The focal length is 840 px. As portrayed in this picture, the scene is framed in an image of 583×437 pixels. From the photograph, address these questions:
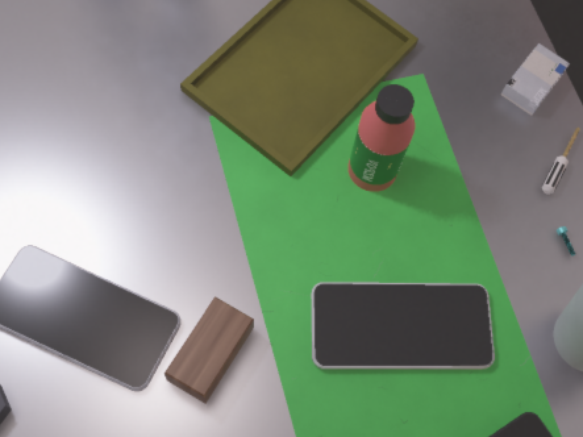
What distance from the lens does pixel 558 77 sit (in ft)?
2.677

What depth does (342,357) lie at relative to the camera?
2.321 feet

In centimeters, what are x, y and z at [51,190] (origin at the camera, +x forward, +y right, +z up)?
(75.9, -21.1, 2.5)

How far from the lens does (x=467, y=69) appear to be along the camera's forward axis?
0.837 meters

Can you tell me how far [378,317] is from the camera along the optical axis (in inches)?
28.44

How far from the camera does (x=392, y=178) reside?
0.764 m

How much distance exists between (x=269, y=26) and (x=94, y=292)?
313 millimetres

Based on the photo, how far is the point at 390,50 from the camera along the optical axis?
32.90 inches

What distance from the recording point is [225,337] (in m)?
0.686

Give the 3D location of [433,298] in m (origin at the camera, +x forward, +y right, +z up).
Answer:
(0.732, 0.124, -0.070)

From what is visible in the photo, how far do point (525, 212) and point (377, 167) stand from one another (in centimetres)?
15.7

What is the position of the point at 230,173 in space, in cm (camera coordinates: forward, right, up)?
(77.6, -5.5, 4.2)

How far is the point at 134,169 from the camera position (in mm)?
772

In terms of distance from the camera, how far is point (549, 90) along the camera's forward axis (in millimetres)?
810
